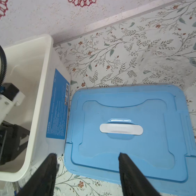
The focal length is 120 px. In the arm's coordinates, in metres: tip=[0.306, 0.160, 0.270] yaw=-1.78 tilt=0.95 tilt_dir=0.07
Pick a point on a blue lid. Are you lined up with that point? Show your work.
Blue lid: pixel (129, 104)
Where the gripper would land if lowered vertically: (120, 153)
Offset right in the image ≈ 0.041 m
Offset up in the image ≈ 0.121 m
Image right, in the arm's axes = (cos(yaw), sin(yaw)) = (cos(-1.78), sin(-1.78)) = (-0.208, -0.978)
Image up, in the arm's axes = (-sin(yaw), cos(yaw)) = (0.978, -0.208)
Move = offset right × image right + offset up × image up = 0.041 × (-0.208, -0.978) + 0.121 × (0.978, -0.208) = (0.110, -0.065) m
Target = tip + move = (0.306, 0.160) + (0.110, -0.065) = (0.416, 0.095) m
Distance to move = √(0.110² + (-0.065)²) = 0.128 m
Lined up (within 0.02 m)? 0.128 ≥ 0.02, so no
